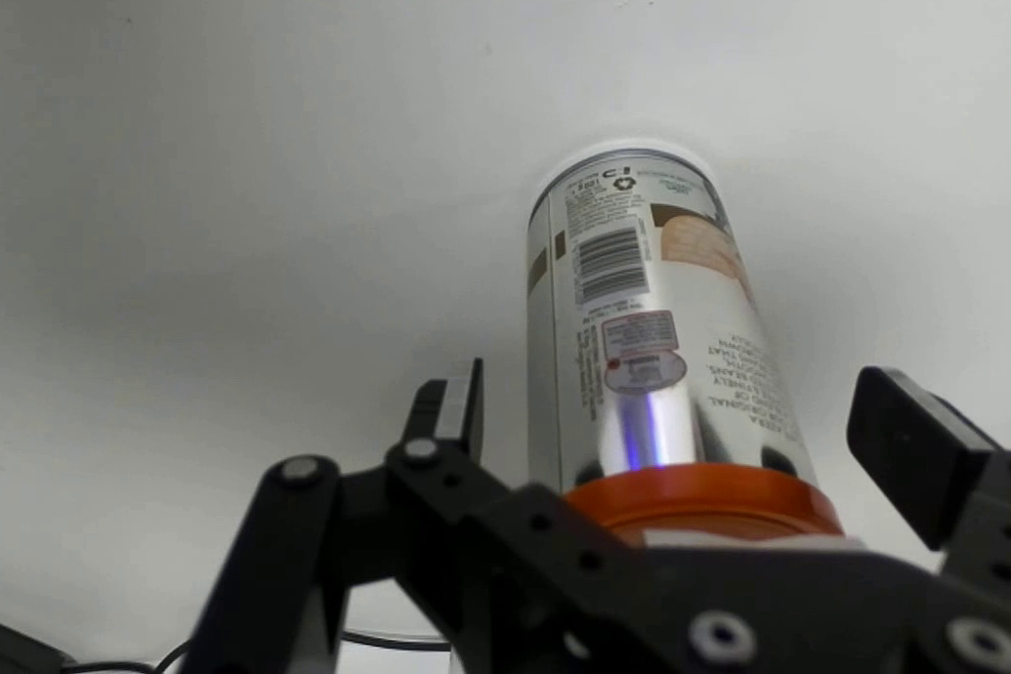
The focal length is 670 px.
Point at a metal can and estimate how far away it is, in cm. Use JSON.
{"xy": [657, 392], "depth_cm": 15.3}
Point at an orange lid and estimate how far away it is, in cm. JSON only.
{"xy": [739, 501], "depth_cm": 13.5}
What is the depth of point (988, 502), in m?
0.10
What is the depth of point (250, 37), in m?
0.20
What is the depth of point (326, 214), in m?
0.25
